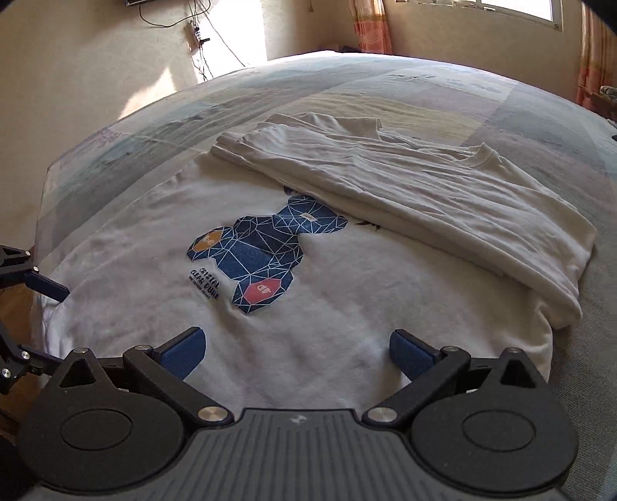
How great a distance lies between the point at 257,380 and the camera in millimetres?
145

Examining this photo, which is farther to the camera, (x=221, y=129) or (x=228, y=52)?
(x=228, y=52)

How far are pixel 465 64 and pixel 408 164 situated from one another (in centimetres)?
223.3

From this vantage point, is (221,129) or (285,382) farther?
(221,129)

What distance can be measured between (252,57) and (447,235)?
2216 mm

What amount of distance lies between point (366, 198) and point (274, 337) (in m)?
0.130

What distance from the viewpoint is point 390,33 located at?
5.734 feet

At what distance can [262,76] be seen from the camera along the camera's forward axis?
0.802 meters

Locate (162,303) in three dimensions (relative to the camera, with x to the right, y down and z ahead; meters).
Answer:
(-0.099, 0.028, 0.192)

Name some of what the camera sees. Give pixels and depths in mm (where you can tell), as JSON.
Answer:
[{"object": "blue faceted bear", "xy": [266, 254], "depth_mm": 212}, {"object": "ribbed collar", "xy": [481, 156], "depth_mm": 255}, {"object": "long cream-looking band", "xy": [443, 199]}]

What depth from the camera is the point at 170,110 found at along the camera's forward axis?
69.9 centimetres

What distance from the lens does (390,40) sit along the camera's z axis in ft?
5.774

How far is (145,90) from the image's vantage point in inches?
52.28

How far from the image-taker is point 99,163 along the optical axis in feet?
1.650

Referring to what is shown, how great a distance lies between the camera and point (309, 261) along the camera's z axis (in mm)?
199

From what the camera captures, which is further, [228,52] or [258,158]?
[228,52]

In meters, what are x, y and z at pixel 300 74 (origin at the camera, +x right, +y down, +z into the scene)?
(0.005, -0.568, 0.721)

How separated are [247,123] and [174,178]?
0.609ft
